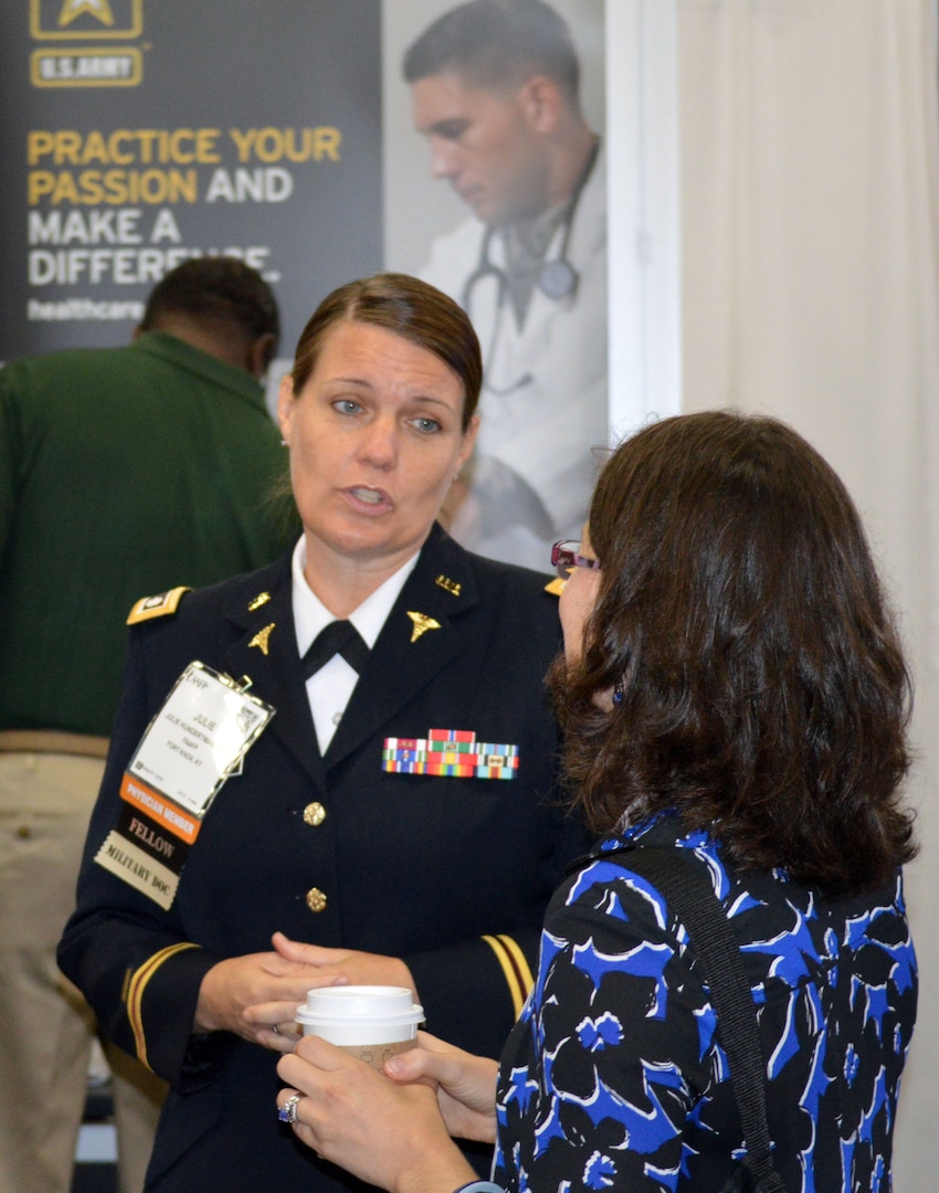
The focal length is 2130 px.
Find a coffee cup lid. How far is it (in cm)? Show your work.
Pixel: (359, 1004)
Opposite edges: (297, 1007), (422, 1007)
Apparent size = 422 − 297 = 125 px
Physical size ≈ 8.8 cm
Distance = focal length × physical size ÷ apparent size = 2130 × 8.8 ÷ 125 = 150.0 cm
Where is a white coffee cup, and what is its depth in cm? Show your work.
Pixel: (362, 1019)
Opposite edges: (297, 1011), (417, 1026)
Apparent size = √((417 − 297)² + (1026 − 1011)²) = 121 px
Physical size ≈ 8.4 cm
Distance = focal length × physical size ÷ apparent size = 2130 × 8.4 ÷ 121 = 147.9 cm
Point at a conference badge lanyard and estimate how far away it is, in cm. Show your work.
Pixel: (180, 778)
Opposite edges: (130, 885), (228, 675)
Apparent size = √((228 − 130)² + (885 − 675)²) = 232 px
Physical size ≈ 19.8 cm
Distance = focal length × physical size ÷ apparent size = 2130 × 19.8 ÷ 232 = 181.8 cm
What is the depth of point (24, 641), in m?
2.628
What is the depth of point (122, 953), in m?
1.793
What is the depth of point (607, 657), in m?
1.387
